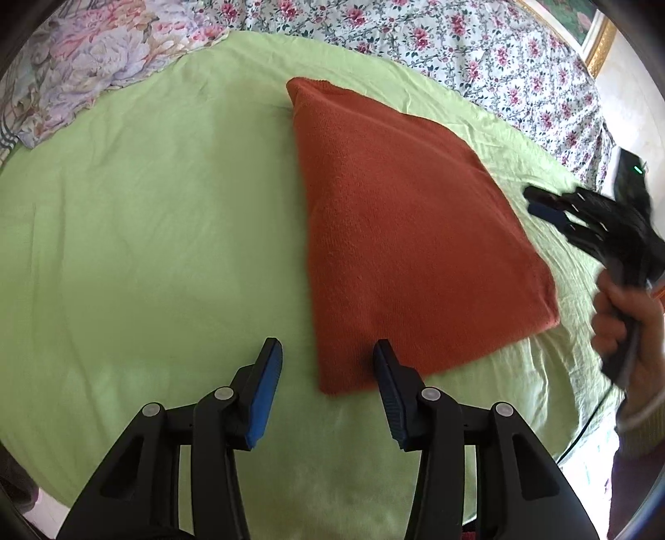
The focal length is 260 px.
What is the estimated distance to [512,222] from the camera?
21.2 centimetres

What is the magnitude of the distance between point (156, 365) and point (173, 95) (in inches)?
13.29

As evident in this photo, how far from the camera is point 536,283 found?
0.603 feet

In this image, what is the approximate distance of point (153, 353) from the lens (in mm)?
106

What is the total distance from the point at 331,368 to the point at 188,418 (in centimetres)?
6.8

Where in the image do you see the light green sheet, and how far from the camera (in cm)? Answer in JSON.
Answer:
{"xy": [146, 229], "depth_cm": 13.8}

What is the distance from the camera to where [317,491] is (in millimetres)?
95

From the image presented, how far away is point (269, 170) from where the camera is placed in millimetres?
196

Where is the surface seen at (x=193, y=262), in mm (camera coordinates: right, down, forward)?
(-80, -10, 138)

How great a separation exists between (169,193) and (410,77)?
1.663 feet

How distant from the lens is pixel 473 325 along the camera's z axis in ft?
0.461

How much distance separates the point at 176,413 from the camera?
0.069 metres

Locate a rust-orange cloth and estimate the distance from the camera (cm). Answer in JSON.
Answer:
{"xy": [407, 233], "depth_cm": 15.0}

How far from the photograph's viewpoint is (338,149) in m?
0.165

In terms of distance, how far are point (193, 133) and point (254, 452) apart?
26.8cm

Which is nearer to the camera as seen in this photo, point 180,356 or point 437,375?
point 180,356

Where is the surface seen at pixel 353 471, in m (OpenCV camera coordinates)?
(0.013, 0.100, 0.104)

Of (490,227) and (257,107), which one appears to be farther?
(257,107)

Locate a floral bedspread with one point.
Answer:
(457, 46)

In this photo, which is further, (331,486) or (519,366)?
(519,366)
